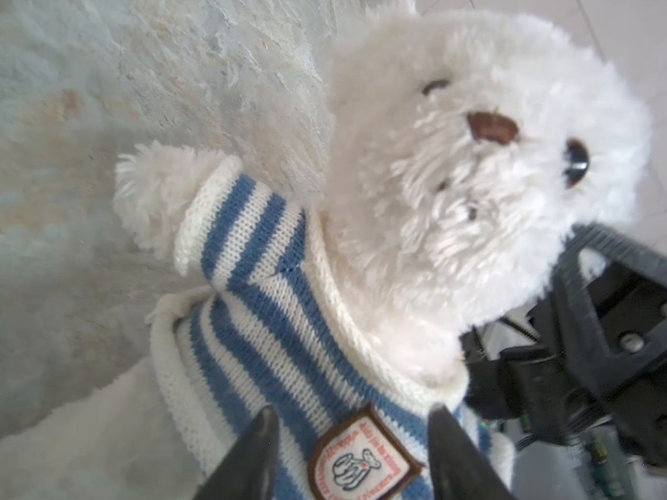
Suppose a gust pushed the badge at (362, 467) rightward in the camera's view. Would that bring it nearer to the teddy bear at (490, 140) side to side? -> yes
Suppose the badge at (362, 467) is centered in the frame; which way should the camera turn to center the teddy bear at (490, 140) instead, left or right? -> right
